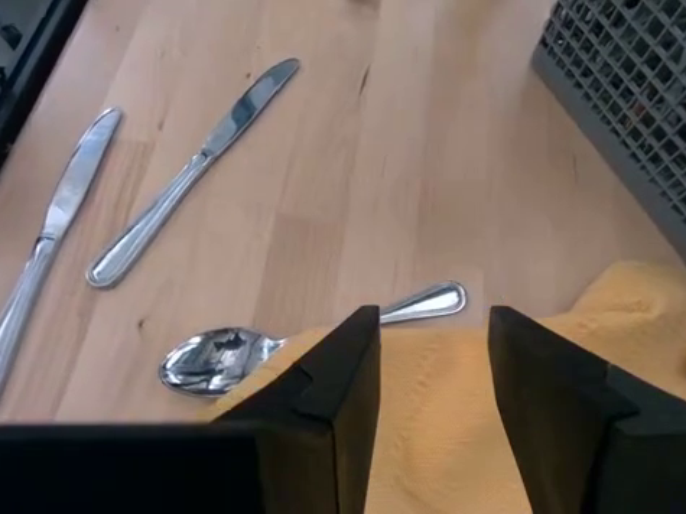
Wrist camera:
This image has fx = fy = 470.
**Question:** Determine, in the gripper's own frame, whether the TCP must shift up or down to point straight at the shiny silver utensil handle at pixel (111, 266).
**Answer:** Down

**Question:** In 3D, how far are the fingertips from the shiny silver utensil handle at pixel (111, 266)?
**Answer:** Approx. 249mm

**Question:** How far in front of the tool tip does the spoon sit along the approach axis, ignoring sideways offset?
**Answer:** Approx. 120mm

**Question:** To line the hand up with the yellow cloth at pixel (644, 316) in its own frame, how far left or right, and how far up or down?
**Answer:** Right by 134mm and down by 72mm

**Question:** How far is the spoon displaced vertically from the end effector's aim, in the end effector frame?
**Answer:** Down by 89mm

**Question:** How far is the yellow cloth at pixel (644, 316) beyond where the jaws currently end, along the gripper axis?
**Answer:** Approx. 140mm

